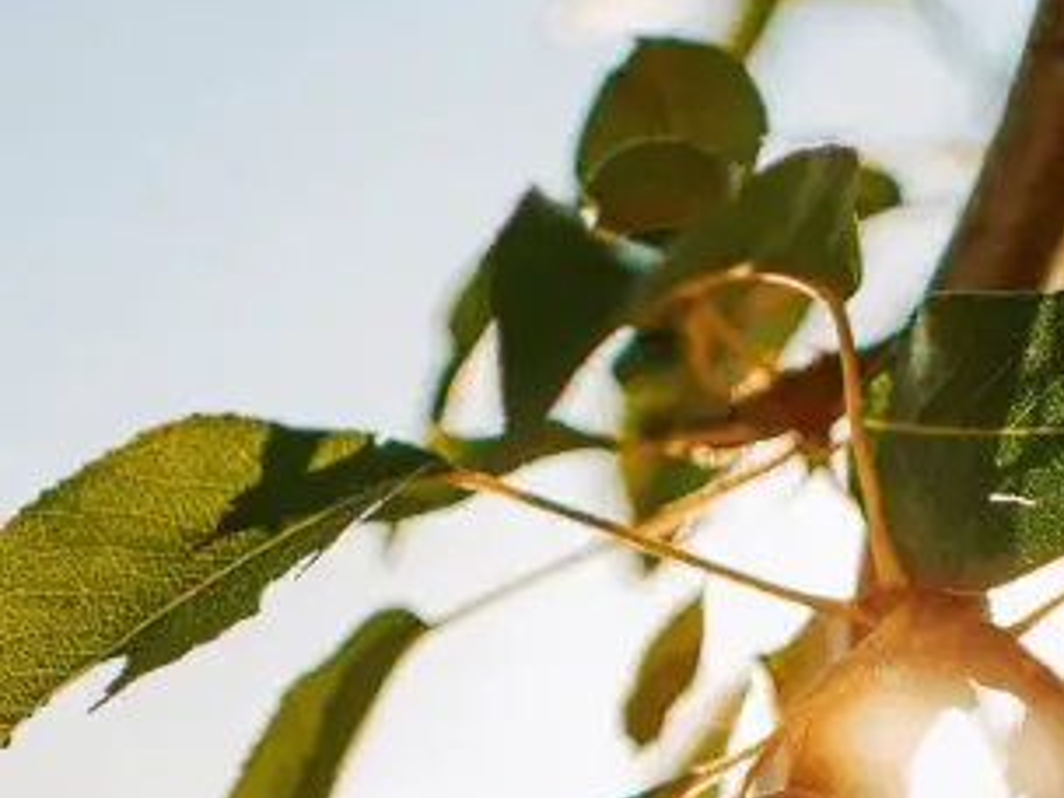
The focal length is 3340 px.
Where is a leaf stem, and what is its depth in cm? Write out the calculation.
Location: (649, 544)
Endpoints: (449, 474), (855, 617)
Span in pixels = √((855 − 449)² + (617 − 474)²) = 430 px
Physical span ≈ 6.2 cm
Depth = focal length × physical span ÷ span in pixels = 3340 × 6.2 ÷ 430 = 48.2 cm
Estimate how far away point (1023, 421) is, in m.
0.433
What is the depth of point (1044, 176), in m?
0.534
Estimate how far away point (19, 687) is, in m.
0.456
